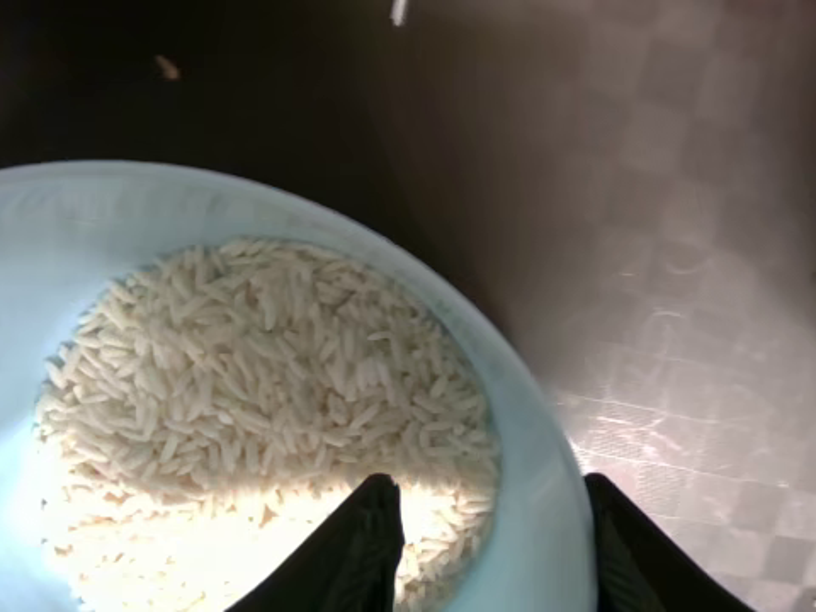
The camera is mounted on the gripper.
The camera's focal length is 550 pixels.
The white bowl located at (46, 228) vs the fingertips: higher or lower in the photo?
Higher
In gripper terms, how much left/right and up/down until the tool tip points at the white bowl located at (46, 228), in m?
Left by 0.069 meters, up by 0.045 meters
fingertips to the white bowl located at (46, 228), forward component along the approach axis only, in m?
About 0.014 meters
